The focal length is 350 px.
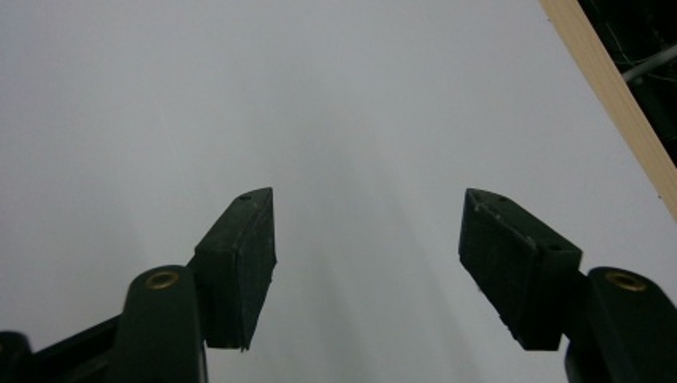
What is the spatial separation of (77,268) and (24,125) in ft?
0.278

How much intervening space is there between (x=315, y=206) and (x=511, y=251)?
0.154 m

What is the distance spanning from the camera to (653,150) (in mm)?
367

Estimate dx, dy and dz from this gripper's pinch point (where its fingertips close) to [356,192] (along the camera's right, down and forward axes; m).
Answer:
(0.004, -0.006, 0.121)

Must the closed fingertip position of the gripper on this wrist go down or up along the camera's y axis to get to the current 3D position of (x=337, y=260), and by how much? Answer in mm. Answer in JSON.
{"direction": "down", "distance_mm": 37}

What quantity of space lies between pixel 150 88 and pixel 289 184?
4.06 inches

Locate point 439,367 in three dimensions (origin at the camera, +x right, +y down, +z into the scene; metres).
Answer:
(0.064, 0.111, 0.217)

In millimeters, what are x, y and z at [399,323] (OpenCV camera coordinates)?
(39, 83, 217)

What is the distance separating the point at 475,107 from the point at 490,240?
0.231 meters

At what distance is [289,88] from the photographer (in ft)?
0.791

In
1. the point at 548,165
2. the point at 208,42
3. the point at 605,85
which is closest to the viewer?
the point at 208,42

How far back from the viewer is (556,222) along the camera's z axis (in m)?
0.279

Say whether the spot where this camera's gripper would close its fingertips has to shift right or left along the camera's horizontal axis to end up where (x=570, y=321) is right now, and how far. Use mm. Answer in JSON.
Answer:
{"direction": "right", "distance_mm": 38}

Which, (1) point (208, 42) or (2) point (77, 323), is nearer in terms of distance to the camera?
(2) point (77, 323)

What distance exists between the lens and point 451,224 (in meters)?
0.249

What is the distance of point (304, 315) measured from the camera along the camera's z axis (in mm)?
202

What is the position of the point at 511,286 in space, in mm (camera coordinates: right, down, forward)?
(39, 22, 78)

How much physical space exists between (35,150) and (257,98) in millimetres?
125

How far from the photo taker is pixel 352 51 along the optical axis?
26.6cm

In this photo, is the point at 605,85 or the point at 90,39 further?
the point at 605,85

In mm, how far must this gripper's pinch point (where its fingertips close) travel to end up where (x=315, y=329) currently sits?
118

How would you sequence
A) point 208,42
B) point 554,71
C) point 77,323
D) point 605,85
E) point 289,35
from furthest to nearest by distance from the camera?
point 605,85
point 554,71
point 289,35
point 208,42
point 77,323

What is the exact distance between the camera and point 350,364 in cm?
20.1

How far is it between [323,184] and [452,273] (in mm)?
108

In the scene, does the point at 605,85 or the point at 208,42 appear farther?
the point at 605,85

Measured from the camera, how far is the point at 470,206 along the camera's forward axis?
0.095 metres

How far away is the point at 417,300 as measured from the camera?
225 millimetres
